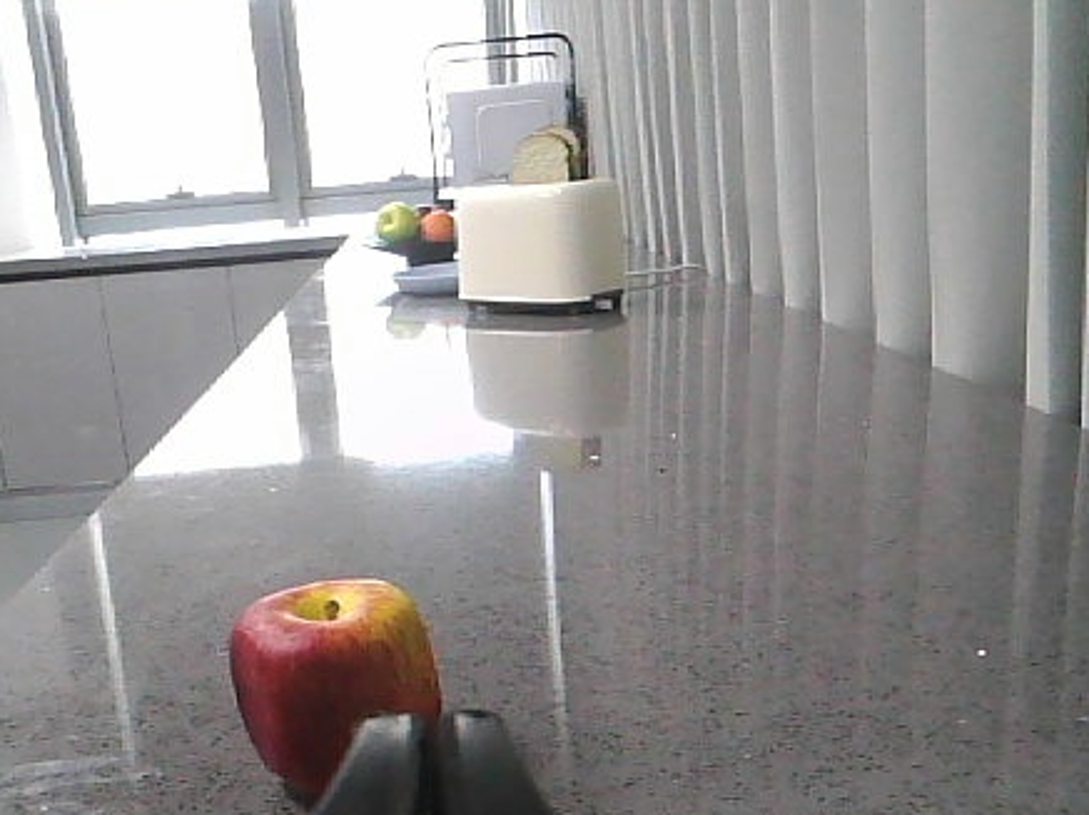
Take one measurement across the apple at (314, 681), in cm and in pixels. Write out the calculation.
Actual span: about 7.1 cm
Endpoints: (246, 727), (420, 611)
Span in pixels = sqrt((420 - 246)^2 + (727 - 611)^2) = 209 px
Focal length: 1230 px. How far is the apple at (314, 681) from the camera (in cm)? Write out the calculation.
Depth = focal length * actual span / span in pixels = 1230 * 7.1 / 209 = 41.8 cm
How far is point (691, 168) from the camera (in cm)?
182.4
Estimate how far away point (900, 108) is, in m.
1.084
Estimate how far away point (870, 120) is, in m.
1.132
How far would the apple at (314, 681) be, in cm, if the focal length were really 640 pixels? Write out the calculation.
Depth = focal length * actual span / span in pixels = 640 * 7.1 / 209 = 21.7 cm
